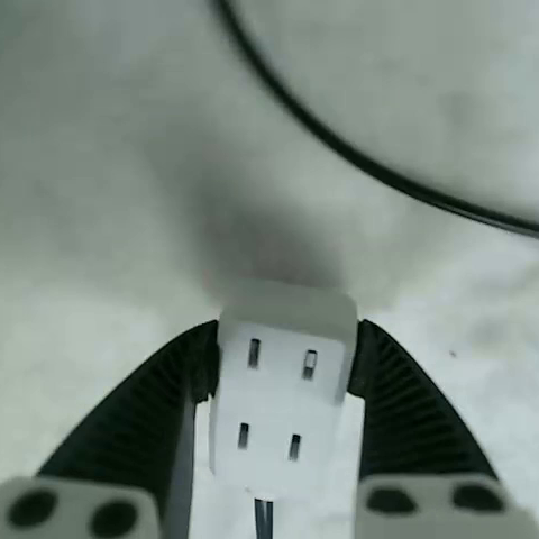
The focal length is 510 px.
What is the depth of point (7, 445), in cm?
15.9
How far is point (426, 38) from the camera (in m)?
0.12
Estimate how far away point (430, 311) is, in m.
0.15
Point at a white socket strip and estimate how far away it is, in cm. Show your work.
Location: (280, 410)
Edges: (213, 402), (339, 421)
Size in the image = sqrt((339 - 213)**2 + (421 - 402)**2) = 127 px
Actual size ~ 3.2 cm
Distance = focal length * actual size / size in the image = 510 * 3.2 / 127 = 12.9 cm
